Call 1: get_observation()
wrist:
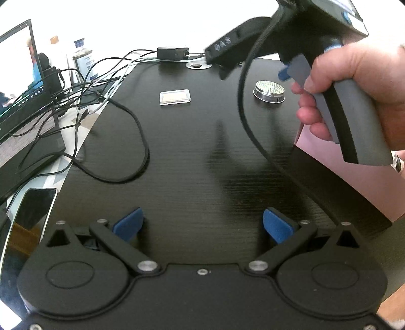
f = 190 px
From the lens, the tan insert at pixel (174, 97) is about 278 mm away.
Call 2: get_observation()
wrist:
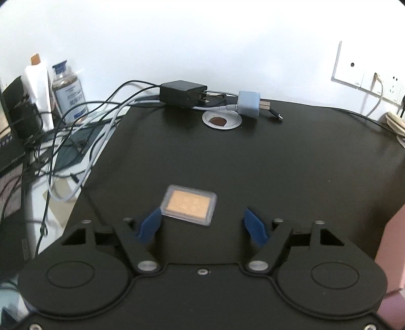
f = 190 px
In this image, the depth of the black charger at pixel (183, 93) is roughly 264 mm.
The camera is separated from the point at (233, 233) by 152 mm.
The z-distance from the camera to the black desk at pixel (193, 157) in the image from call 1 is 200 mm.
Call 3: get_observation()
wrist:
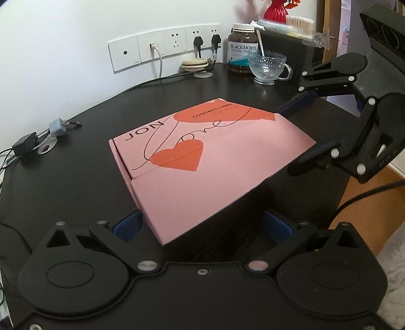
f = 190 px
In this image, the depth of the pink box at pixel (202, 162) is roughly 147 mm.
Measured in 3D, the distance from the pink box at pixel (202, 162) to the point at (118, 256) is 97 mm.
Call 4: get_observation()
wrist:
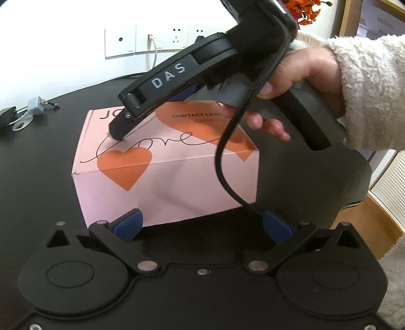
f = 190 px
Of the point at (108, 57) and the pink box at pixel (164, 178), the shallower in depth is the pink box at pixel (164, 178).
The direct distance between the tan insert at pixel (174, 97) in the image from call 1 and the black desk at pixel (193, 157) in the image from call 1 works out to 128 mm.
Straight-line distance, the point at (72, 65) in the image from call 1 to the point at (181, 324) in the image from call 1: 601 mm.
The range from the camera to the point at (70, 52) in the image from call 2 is 282 mm.
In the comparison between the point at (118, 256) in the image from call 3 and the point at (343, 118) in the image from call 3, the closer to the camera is the point at (118, 256) in the image from call 3.
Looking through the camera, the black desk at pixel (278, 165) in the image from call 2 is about 209 mm away.
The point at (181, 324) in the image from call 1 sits 35 mm from the camera.
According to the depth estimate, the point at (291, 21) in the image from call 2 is 238 mm from the camera.
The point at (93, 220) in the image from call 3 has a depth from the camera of 202 mm.
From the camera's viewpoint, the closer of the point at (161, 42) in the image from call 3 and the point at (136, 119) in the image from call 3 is the point at (136, 119) in the image from call 3.
